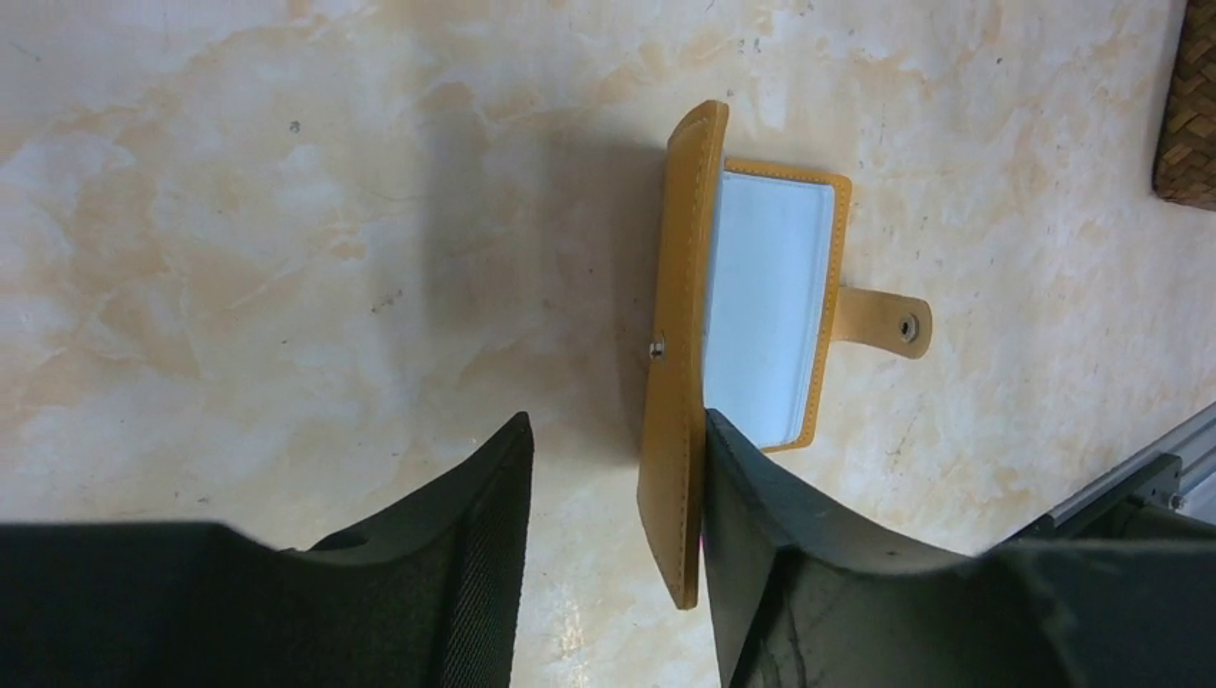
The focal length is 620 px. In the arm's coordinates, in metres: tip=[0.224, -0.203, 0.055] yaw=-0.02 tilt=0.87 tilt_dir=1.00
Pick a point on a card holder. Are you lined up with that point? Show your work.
Card holder: at (753, 301)
Where the gripper would land if it went straight down: (544, 390)
Error right in the image ≈ 0.071 m
Error up in the image ≈ 0.024 m
Image right, in the arm's axes = (cos(yaw), sin(yaw)) = (cos(-0.02), sin(-0.02)) = (1.000, -0.020)
Image up, in the arm's axes = (-sin(yaw), cos(yaw)) = (0.020, 1.000)
Move = error right · image right + error up · image up = 0.071 · (1.000, -0.020) + 0.024 · (0.020, 1.000) = (0.071, 0.023) m
New position = tip + move = (0.224, -0.203) + (0.071, 0.023) = (0.295, -0.180) m
Length of the move = √(0.071² + 0.023²) = 0.075 m
Lined up (within 0.02 m)? 0.075 ≥ 0.02, so no
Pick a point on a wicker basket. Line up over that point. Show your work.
Wicker basket: at (1183, 168)
Where the gripper would land if it went straight down: (544, 390)
Error right in the image ≈ 0.406 m
Error up in the image ≈ 0.090 m
Image right, in the arm's axes = (cos(yaw), sin(yaw)) = (cos(-0.02), sin(-0.02)) = (1.000, -0.020)
Image up, in the arm's axes = (-sin(yaw), cos(yaw)) = (0.020, 1.000)
Move = error right · image right + error up · image up = 0.406 · (1.000, -0.020) + 0.090 · (0.020, 1.000) = (0.408, 0.082) m
New position = tip + move = (0.224, -0.203) + (0.408, 0.082) = (0.632, -0.121) m
Length of the move = √(0.408² + 0.082²) = 0.416 m
Lined up already (within 0.02 m)? 0.416 ≥ 0.02, so no
